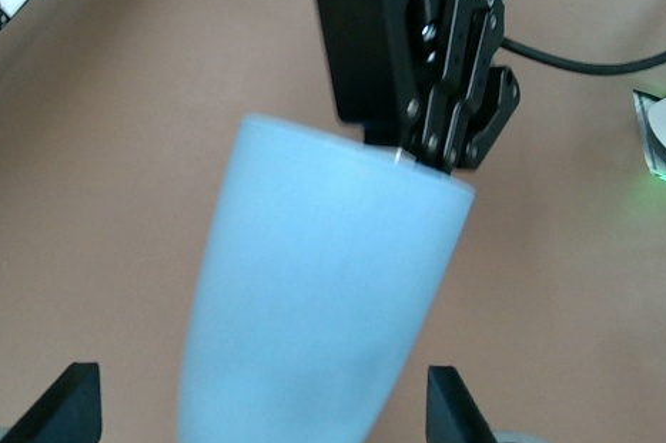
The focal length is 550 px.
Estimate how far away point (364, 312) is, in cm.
15.9
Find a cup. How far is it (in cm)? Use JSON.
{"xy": [318, 348], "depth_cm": 16.2}
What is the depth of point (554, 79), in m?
0.915
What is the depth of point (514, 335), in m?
0.616
